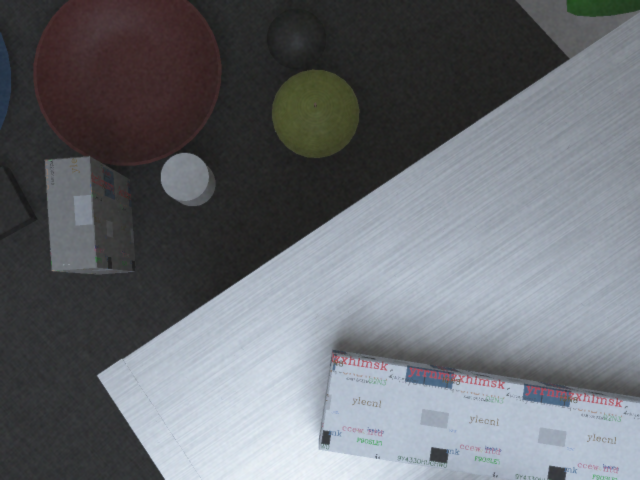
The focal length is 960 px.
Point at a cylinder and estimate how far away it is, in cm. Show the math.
Position in the image: (188, 179)
Endpoints: (171, 196), (204, 164)
Apparent span = √((204 − 171)² + (196 − 164)²) = 46 px
Physical span ≈ 4.2 cm
Distance from the camera = focal length × physical span / apparent span = 960 × 4.2 / 46 = 87.7 cm
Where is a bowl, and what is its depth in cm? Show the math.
Position in the image: (127, 77)
Endpoints: (34, 83), (220, 83)
Apparent span = 220 − 34 = 186 px
Physical span ≈ 17.7 cm
Distance from the camera = focal length × physical span / apparent span = 960 × 17.7 / 186 = 91.4 cm
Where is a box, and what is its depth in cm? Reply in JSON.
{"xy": [89, 217], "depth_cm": 77.1}
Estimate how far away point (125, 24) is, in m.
0.94
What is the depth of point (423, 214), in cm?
51.2
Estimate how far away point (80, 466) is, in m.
0.92
